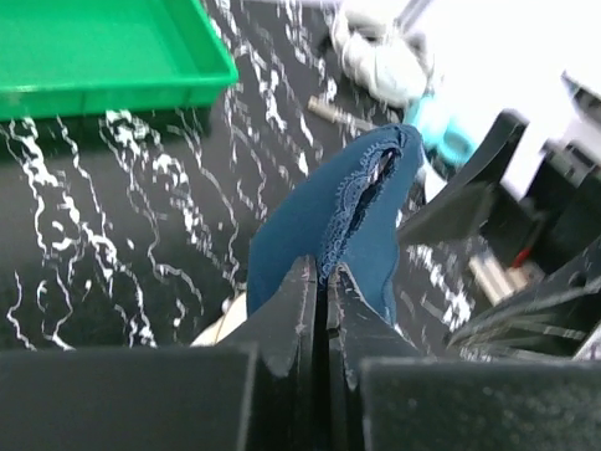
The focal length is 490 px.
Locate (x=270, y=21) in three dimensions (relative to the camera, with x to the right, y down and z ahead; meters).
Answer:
(-0.051, -0.346, 0.813)

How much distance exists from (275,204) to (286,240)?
18.26 inches

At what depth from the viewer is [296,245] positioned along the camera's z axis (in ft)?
0.505

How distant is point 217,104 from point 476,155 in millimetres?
430

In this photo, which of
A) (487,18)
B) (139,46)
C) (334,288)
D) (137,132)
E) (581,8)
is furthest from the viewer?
(487,18)

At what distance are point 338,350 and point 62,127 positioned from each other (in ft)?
1.806

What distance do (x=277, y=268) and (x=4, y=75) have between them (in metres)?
0.528

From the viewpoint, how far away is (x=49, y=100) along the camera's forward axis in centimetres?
51.1

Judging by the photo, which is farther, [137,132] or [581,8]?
[581,8]

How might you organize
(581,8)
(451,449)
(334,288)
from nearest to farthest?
(451,449)
(334,288)
(581,8)

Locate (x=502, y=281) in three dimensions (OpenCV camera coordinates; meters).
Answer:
(0.304, 0.084, 0.713)

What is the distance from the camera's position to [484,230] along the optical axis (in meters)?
0.353

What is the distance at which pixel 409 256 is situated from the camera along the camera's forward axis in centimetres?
68.1

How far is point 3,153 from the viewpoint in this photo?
1.644ft

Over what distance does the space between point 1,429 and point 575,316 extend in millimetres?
288

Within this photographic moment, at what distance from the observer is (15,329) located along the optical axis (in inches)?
16.91

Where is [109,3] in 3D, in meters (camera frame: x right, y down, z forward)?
(-0.260, -0.303, 0.662)

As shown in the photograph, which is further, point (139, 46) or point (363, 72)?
point (363, 72)

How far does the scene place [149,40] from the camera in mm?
662

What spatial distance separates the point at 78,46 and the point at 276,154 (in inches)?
10.94

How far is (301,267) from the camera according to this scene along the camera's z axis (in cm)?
13.5

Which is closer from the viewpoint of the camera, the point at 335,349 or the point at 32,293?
the point at 335,349

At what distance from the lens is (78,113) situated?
21.94 inches
